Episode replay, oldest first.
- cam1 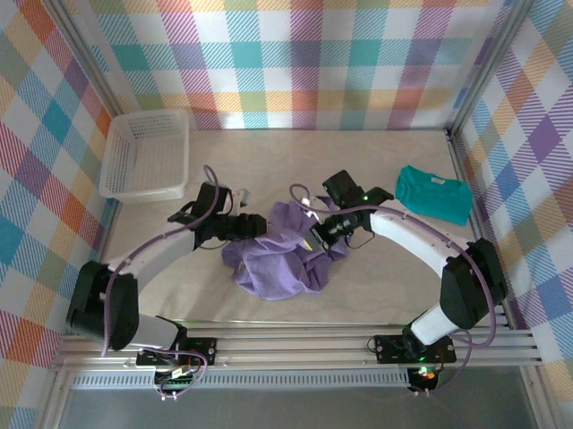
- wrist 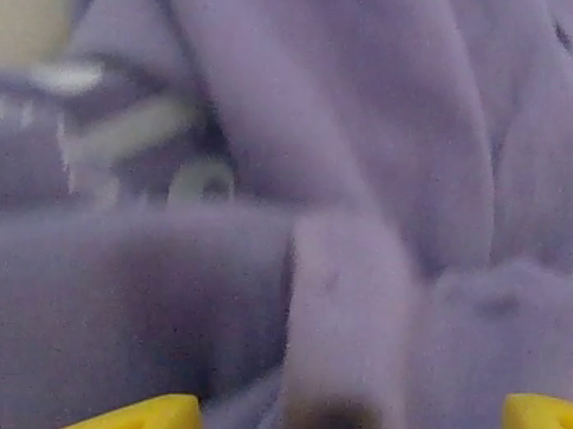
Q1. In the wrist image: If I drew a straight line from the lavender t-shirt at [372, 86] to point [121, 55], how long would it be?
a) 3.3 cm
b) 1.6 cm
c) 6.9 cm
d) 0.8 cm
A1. c)

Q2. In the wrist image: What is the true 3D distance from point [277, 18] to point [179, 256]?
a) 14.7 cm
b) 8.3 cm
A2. b)

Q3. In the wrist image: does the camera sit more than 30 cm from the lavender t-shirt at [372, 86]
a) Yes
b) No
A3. b)

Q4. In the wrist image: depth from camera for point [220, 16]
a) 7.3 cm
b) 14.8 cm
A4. b)

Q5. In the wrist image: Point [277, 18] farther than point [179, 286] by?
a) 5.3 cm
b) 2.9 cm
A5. a)

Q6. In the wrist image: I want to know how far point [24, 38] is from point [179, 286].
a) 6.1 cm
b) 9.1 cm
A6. b)

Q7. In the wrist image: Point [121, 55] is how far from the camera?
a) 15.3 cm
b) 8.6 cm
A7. a)

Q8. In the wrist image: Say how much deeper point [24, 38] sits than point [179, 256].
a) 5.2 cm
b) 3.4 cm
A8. a)

